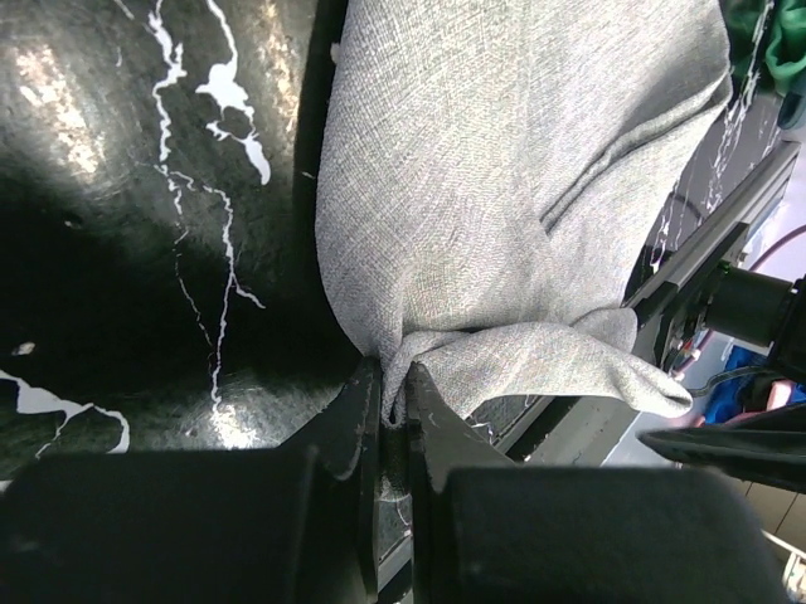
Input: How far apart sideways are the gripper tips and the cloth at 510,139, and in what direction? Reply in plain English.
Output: Lining my fingers up with the cloth at 510,139 takes a sideways move of 3.8 centimeters to the right.
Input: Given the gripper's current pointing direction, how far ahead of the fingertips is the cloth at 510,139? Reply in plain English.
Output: The forward distance from the fingertips along the approach axis to the cloth at 510,139 is 7.3 centimeters.
